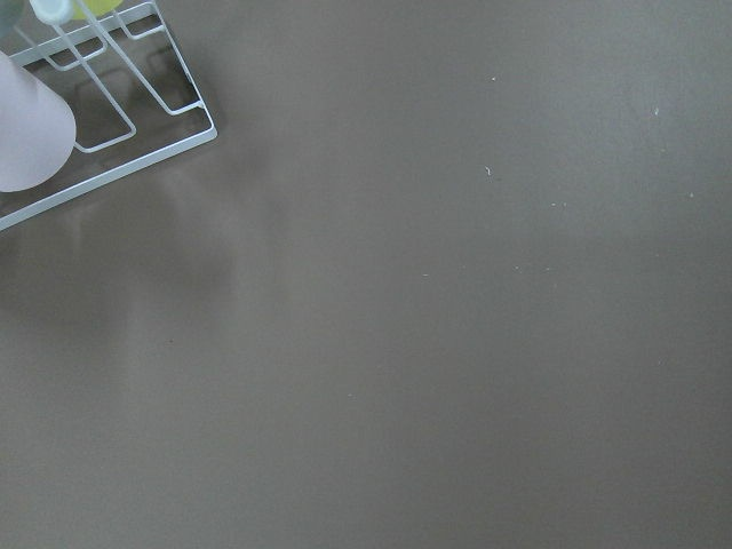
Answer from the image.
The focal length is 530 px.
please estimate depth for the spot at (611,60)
Its depth is about 476 millimetres.
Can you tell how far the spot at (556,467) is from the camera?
Depth: 397 millimetres.
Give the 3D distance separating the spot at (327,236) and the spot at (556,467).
~248 millimetres
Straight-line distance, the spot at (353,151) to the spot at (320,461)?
~246 millimetres
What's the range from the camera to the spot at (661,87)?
Depth: 472 millimetres.
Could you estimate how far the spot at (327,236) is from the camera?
Depth: 426 millimetres.
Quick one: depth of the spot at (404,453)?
Maybe 393 millimetres.
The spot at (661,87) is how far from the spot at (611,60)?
I get 51 millimetres.
